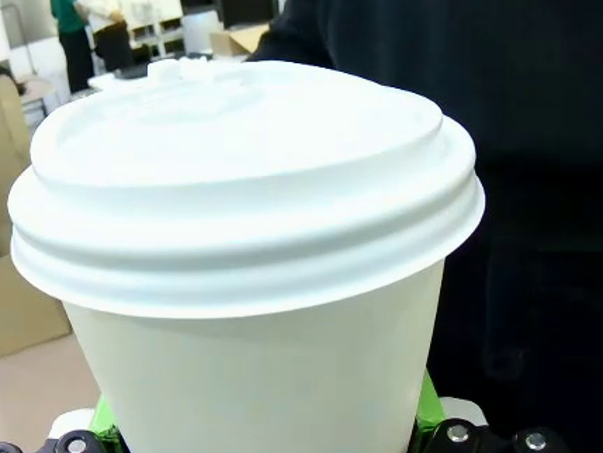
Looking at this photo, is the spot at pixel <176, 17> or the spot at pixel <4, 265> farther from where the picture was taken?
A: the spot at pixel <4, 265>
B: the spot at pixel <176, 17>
B
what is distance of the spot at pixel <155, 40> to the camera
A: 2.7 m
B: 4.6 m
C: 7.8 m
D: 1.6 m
B
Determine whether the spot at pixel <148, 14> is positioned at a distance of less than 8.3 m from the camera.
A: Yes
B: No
A
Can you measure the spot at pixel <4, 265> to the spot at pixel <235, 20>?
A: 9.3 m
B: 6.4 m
B
